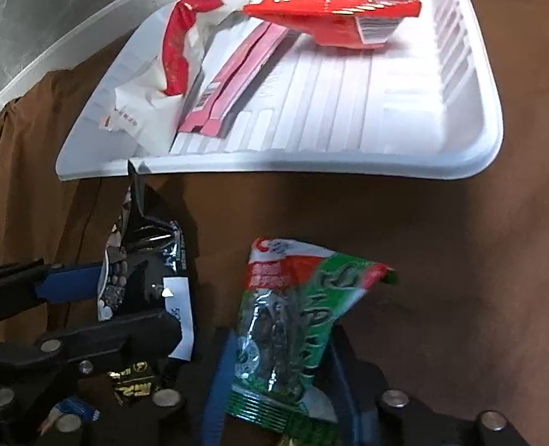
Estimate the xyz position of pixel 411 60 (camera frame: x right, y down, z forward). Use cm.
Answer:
(7.7, -9.4, 16.2)

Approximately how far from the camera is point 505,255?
0.11 m

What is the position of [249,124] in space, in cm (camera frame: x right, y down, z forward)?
(-1.4, -5.7, 18.5)

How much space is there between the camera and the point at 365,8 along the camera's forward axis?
118mm

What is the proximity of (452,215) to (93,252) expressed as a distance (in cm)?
21.3

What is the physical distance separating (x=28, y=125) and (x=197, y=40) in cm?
31.1

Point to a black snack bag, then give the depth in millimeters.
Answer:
[147,266], 141 millimeters

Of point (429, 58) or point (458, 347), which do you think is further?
point (429, 58)

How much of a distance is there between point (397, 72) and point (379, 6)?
5.2 centimetres

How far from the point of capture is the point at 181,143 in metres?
0.20

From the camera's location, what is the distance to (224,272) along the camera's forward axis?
15.6cm

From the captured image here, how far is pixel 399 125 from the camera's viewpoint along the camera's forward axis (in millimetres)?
149

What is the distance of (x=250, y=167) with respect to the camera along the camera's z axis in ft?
0.46

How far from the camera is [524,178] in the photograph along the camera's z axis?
11.5 cm

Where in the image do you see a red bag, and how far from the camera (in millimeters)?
(332, 10), 123 millimeters

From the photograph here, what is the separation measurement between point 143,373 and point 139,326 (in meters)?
0.03

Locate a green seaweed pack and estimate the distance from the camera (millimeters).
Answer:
[294, 320], 110 millimeters

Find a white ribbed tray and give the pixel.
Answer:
(452,146)

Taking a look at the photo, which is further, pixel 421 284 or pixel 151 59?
pixel 151 59

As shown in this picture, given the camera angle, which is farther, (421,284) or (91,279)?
(91,279)

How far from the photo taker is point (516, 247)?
108mm
